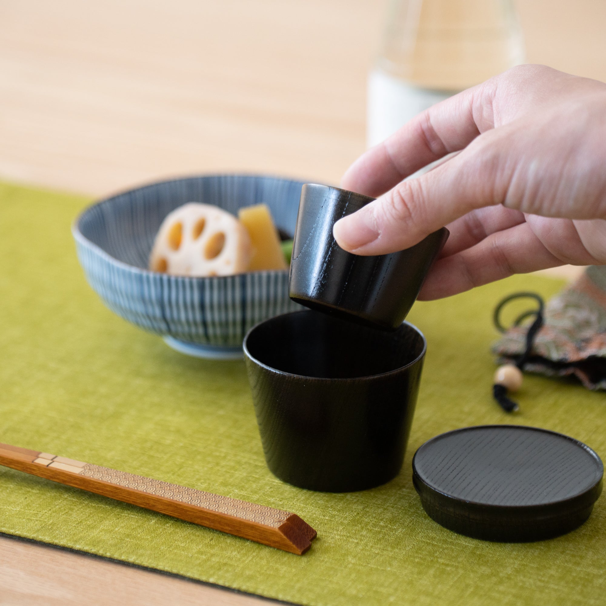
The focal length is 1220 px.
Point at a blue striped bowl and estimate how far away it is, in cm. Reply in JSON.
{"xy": [183, 296], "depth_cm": 55.0}
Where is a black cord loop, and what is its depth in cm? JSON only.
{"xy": [529, 340], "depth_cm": 57.6}
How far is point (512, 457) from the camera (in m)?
0.48
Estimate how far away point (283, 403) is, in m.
0.47
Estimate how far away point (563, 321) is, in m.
0.60
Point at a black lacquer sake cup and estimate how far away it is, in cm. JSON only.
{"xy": [332, 397], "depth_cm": 46.4}
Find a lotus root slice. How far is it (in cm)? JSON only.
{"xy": [201, 243], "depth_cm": 58.5}
